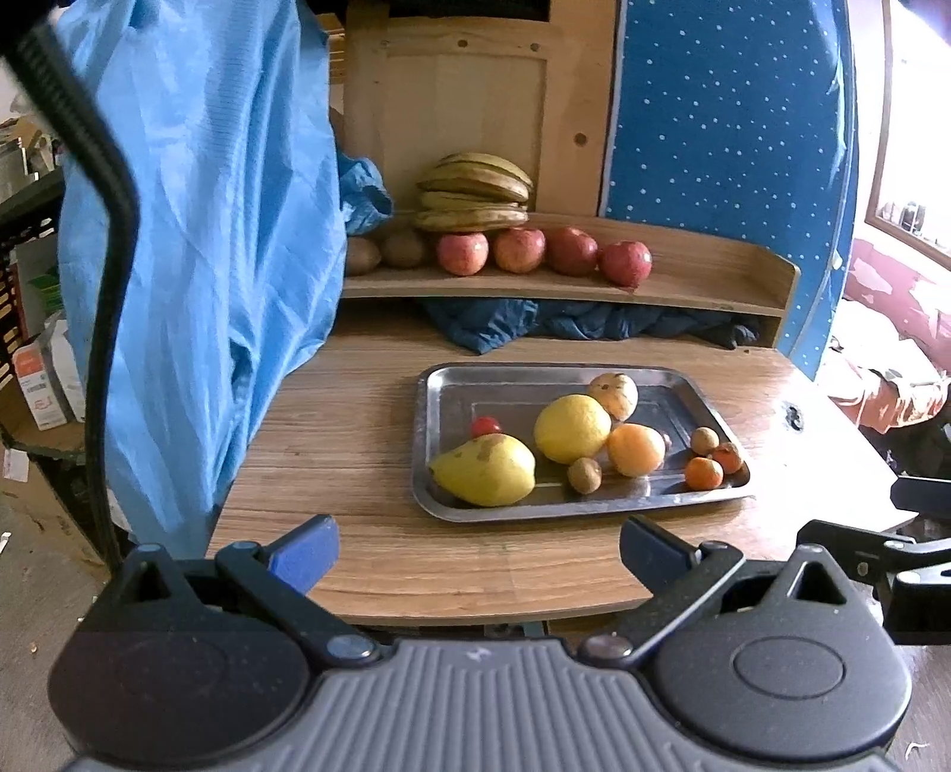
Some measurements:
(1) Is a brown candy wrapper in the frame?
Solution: nope
(2) Locate the steel tray and estimate the distance from the camera (mm).
Solution: (451, 380), 448mm
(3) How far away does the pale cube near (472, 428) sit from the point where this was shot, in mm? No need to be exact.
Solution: not in view
(4) Find the yellow pear and give the pixel.
Solution: (485, 468)
(5) At which pixel can you see the light blue cloth, and how far away, in mm?
Solution: (197, 237), 258mm
